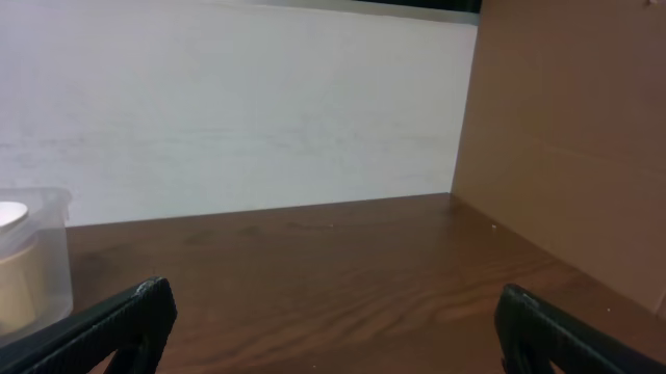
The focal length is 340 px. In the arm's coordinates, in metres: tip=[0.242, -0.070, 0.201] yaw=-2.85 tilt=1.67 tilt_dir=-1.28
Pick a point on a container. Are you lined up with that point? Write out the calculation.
Container: at (35, 279)
Going straight down, the gripper lands: below the image
Gap right in the image: about -0.274 m
Gap up in the image: about 0.184 m
Image right, in the arm's axes = (cos(yaw), sin(yaw)) = (cos(-2.85), sin(-2.85)) = (-0.958, -0.287)
Image up, in the arm's axes = (-sin(yaw), cos(yaw)) = (0.287, -0.958)
Move = gap right * image right + gap up * image up = -0.274 * (-0.958, -0.287) + 0.184 * (0.287, -0.958) = (0.315, -0.098) m
New position = tip + move = (0.242, -0.070) + (0.315, -0.098) = (0.557, -0.168) m
Length of the move = sqrt(0.315^2 + (-0.098)^2) = 0.330 m
Lined up (within 0.02 m)? 0.330 >= 0.02, so no
